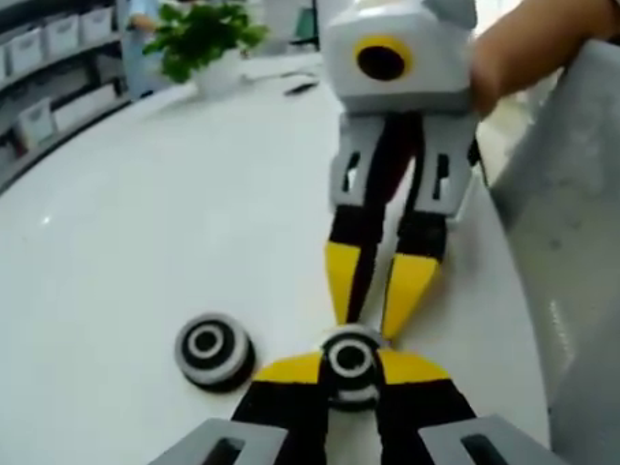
- Find the depth of the point at (557, 191).
(1) 17.4 centimeters
(2) 40.2 centimeters
(3) 26.5 centimeters
(4) 61.1 centimeters
- (1) 17.4 centimeters
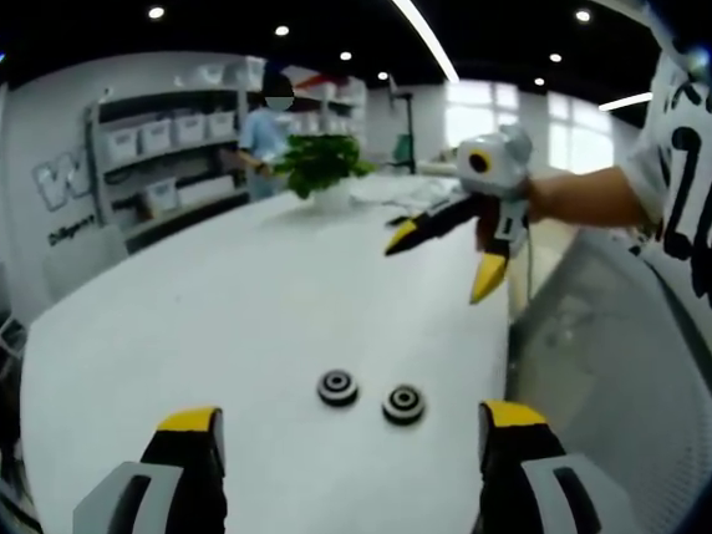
- Find the depth of the point at (340, 244).
(1) 39.6 centimeters
(2) 66.9 centimeters
- (2) 66.9 centimeters
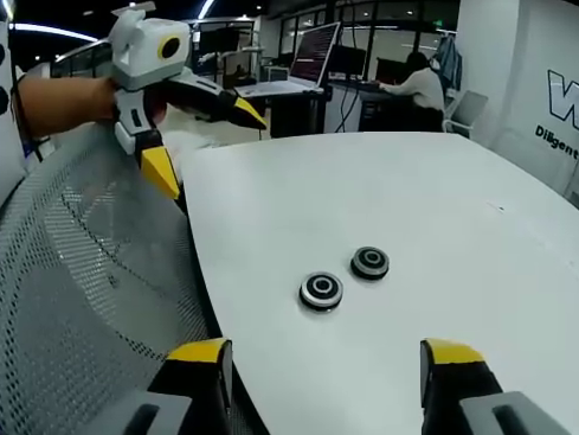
- Find the depth of the point at (278, 157).
(1) 53.9 centimeters
(2) 26.0 centimeters
- (1) 53.9 centimeters
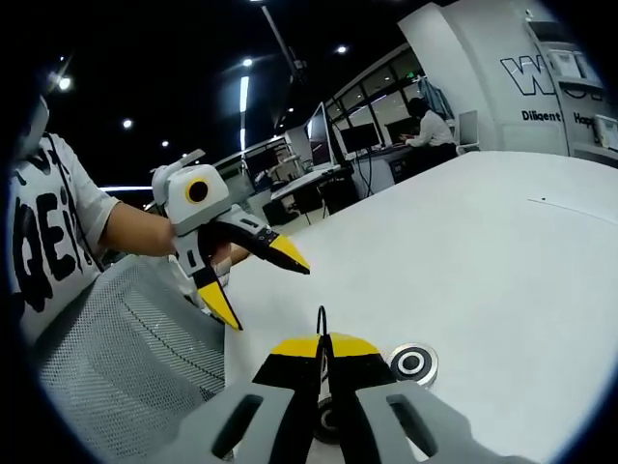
- Find the depth of the point at (258, 83).
(1) 255.2 centimeters
(2) 161.9 centimeters
(3) 402.3 centimeters
(4) 634.3 centimeters
- (1) 255.2 centimeters
